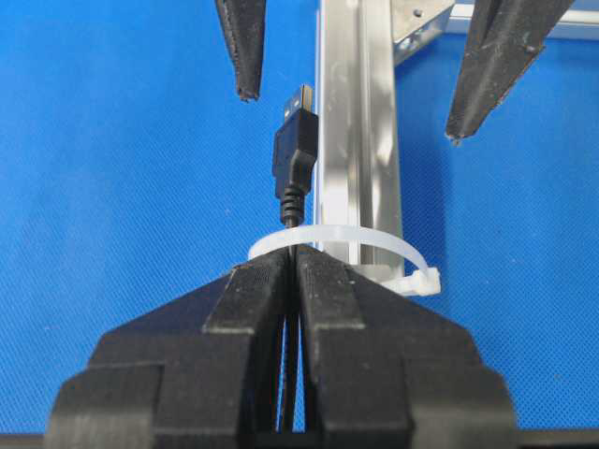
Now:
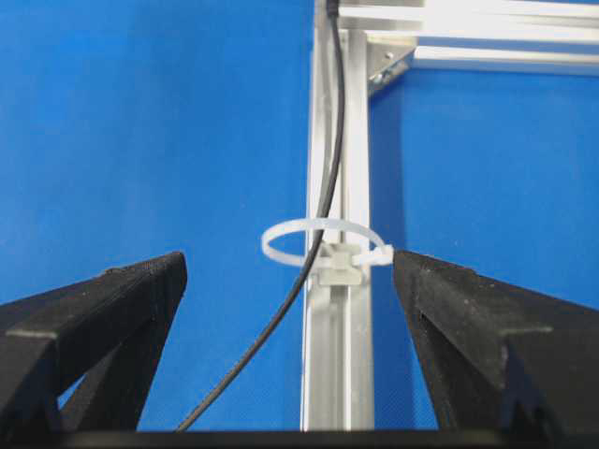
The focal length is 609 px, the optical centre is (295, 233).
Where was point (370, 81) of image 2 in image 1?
[395, 46]
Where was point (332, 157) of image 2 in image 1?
[347, 144]
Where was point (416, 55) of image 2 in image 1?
[453, 15]
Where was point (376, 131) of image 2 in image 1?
[402, 112]
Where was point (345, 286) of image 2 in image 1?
hidden
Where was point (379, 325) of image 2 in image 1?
hidden
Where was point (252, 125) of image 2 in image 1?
[241, 105]
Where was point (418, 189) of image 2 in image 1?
[460, 187]
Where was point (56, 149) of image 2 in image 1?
out of view
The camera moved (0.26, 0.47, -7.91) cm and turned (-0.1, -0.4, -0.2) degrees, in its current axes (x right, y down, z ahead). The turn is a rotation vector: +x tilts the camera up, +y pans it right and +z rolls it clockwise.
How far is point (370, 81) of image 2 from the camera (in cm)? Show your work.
Match in image 1: (395, 46)
Lens distortion: small
With the camera's turn undone = (395, 46) rotated by (0.1, 0.4, 0.2) degrees = (400, 45)
Parallax in y = 45 - 81 = -36 px
Pixels from centre = 45 - 233 = -188 px
Depth = (focal length * move down - pixels from centre * move ahead) / parallax = (609 * 0.47 - (-188) * (-7.91)) / (-36) = (286.23 - 1487.08) / (-36) = -1200.85 / (-36) = 33.4 cm
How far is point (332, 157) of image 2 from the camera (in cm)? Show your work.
Match in image 1: (347, 144)
Lens distortion: small
With the camera's turn undone = (347, 144) rotated by (0.1, 0.4, 0.2) degrees = (352, 143)
Parallax in x = 352 - 332 = 20 px
Pixels from centre = 352 - 295 = 57 px
Depth = (focal length * move right - pixels from centre * move ahead) / parallax = (609 * 0.26 - 57 * (-7.91)) / 20 = (158.34 - (-450.87)) / 20 = 609.21 / 20 = 30.5 cm
